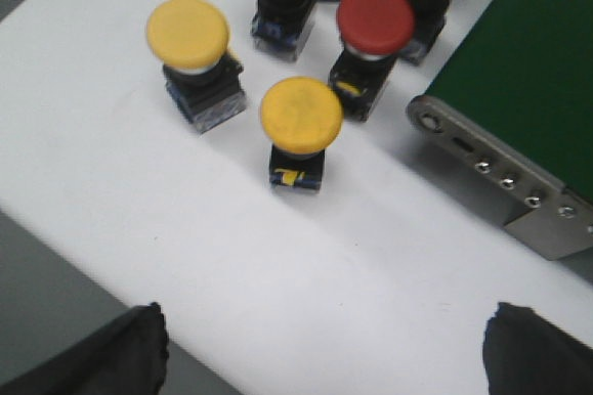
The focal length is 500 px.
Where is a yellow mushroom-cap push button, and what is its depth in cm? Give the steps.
Position in the image: (301, 115)
Edges: (263, 127), (336, 136)
Size in the image = √((336 − 263)² + (136 − 127)²) = 74 px
Physical size ≈ 3.3 cm
Distance from the camera = focal length × physical size ÷ size in the image = 500 × 3.3 ÷ 74 = 22.3 cm
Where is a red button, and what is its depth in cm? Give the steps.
Position in the image: (376, 26)
Edges: (339, 27), (413, 27)
Size in the image = 413 − 339 = 74 px
Physical size ≈ 3.6 cm
Distance from the camera = focal length × physical size ÷ size in the image = 500 × 3.6 ÷ 74 = 24.3 cm
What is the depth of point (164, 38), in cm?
23.2
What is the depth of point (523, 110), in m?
0.24
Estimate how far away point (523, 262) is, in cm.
29.6
